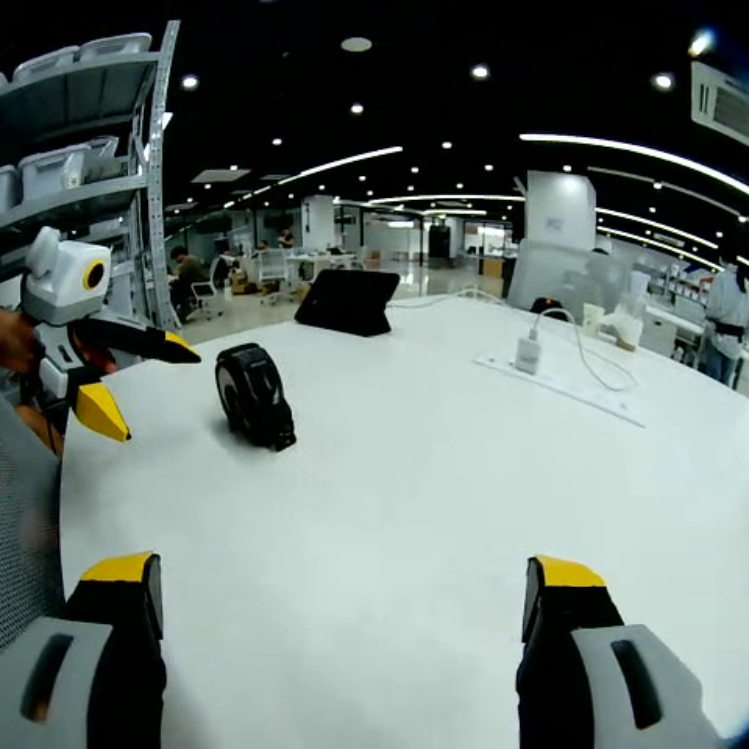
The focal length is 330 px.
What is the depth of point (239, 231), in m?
5.21
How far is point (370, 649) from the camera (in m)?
0.14
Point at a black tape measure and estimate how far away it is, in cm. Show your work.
Position in the image: (248, 381)
Edges: (236, 346), (269, 447)
Size in the image = sqrt((269 - 236)**2 + (447 - 346)**2) = 106 px
Real size ~ 10.2 cm
Distance = focal length * real size / size in the image = 330 * 10.2 / 106 = 31.8 cm
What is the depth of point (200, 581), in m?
0.17
